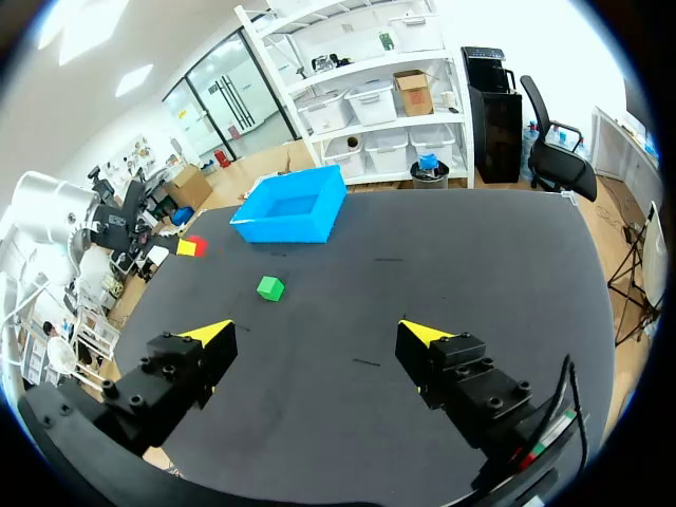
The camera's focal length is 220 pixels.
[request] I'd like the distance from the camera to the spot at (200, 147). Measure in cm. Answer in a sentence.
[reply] The spot at (200, 147) lies at roughly 383.0cm from the camera.
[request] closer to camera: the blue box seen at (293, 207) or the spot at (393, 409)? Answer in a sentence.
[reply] When the blue box seen at (293, 207) and the spot at (393, 409) are compared by distance to the camera, the closer is the spot at (393, 409).
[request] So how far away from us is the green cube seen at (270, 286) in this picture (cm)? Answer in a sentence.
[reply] The range from the camera to the green cube seen at (270, 286) is 35.5cm.
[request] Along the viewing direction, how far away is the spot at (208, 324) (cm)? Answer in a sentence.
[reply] Looking through the camera, the spot at (208, 324) is about 38.3cm away.
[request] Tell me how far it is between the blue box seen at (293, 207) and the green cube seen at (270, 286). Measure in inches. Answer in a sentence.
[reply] The vector from the blue box seen at (293, 207) to the green cube seen at (270, 286) has a length of 9.7in.
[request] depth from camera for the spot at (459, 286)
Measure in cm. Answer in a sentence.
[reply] Measured from the camera, the spot at (459, 286) is 26.0cm away.
